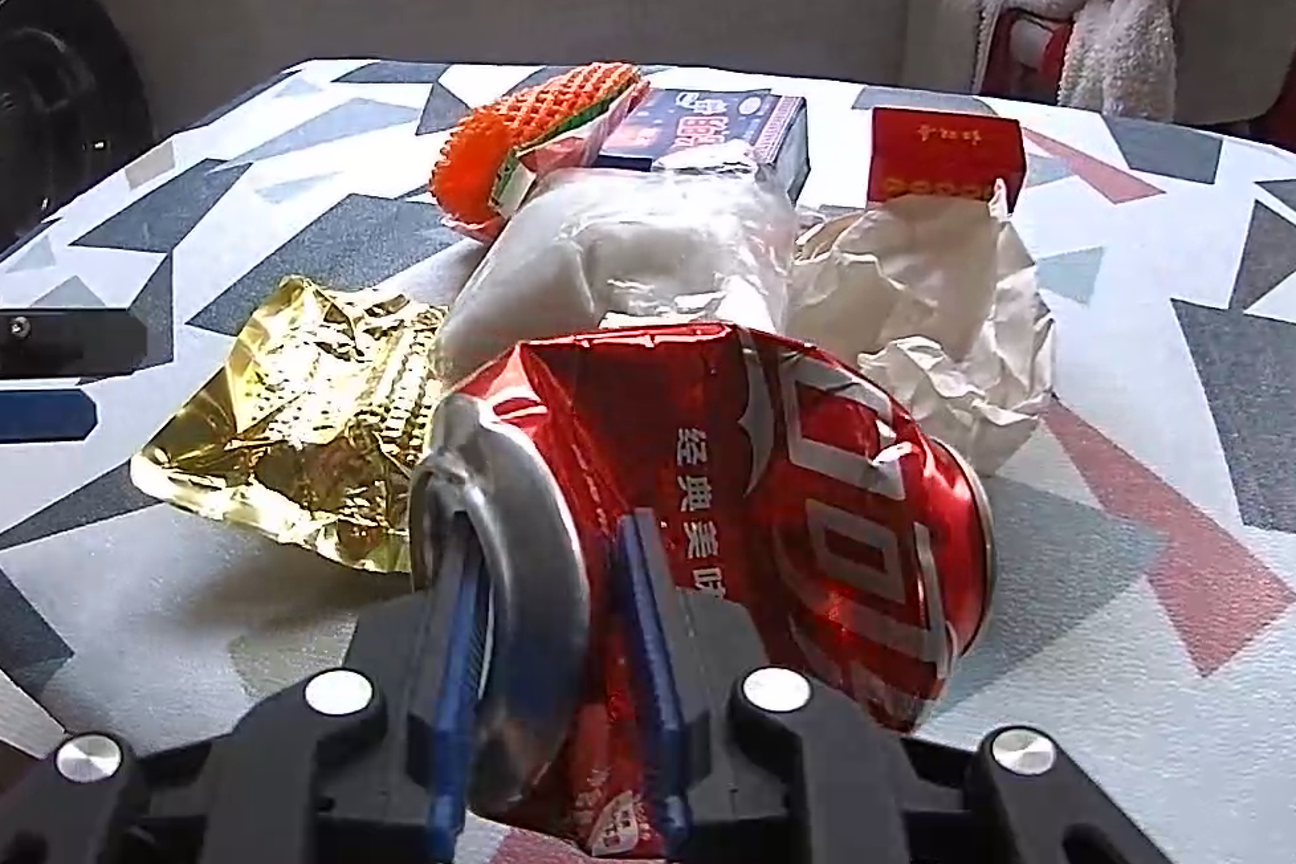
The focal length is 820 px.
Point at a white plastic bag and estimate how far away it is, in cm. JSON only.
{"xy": [598, 247], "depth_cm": 23.1}
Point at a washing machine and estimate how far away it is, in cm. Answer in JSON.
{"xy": [1, 90], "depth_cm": 87.0}
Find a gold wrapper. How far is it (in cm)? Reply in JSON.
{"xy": [302, 443], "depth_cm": 25.0}
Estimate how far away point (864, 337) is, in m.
0.243
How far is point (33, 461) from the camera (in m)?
0.302
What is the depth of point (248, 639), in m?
0.219
